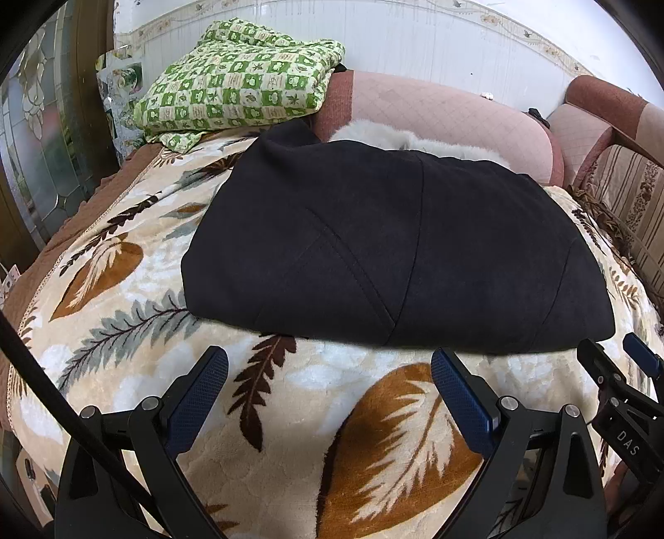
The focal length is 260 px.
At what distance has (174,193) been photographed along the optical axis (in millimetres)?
375

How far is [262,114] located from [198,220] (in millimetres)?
321

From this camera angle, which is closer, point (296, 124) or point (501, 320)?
point (501, 320)

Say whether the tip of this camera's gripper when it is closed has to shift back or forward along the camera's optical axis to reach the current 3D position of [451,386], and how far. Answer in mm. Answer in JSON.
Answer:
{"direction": "back", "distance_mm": 46}

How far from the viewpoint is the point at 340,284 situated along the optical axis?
0.166m

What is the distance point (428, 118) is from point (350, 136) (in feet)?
1.025

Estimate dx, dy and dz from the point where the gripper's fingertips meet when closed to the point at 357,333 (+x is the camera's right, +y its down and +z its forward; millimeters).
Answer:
(19, 4, 45)

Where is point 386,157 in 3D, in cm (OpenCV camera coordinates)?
(4.9, -10.4, 20.2)

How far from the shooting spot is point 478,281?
6.24 inches

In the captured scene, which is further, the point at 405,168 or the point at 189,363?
the point at 405,168

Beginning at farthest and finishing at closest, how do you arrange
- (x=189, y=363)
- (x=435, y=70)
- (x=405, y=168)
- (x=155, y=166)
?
1. (x=435, y=70)
2. (x=155, y=166)
3. (x=405, y=168)
4. (x=189, y=363)

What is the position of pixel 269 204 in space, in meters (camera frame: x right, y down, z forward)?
(-0.049, -0.059, 0.197)

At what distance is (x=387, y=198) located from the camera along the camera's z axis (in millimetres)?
182

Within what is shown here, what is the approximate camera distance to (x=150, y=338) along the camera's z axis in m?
0.174

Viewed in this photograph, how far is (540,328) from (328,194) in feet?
0.690

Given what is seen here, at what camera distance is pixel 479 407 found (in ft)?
0.205

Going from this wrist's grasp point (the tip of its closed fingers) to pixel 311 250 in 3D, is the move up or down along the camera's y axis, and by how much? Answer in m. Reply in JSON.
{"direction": "up", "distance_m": 0.053}

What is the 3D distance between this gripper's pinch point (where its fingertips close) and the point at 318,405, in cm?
6.2

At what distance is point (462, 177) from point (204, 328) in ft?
0.887

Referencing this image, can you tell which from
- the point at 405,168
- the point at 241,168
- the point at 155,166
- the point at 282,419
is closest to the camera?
the point at 282,419

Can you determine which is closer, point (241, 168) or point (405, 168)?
point (405, 168)

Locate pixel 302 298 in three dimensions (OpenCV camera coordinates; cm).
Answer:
(-1.9, 1.4, 17.2)

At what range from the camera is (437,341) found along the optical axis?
6.75 inches

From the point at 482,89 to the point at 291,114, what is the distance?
71.5 cm

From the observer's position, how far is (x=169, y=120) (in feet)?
1.476

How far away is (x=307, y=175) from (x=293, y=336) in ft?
0.432

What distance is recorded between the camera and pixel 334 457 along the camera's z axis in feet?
0.444
